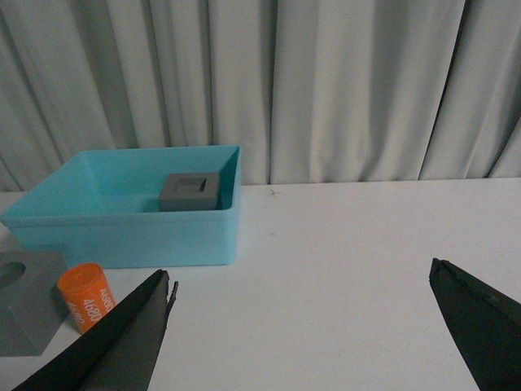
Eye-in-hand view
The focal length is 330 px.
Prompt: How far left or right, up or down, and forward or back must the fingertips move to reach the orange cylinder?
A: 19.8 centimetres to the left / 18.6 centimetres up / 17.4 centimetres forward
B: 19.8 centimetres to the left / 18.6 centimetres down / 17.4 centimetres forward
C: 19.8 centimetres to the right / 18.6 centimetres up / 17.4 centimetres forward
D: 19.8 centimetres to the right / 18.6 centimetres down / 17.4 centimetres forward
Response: B

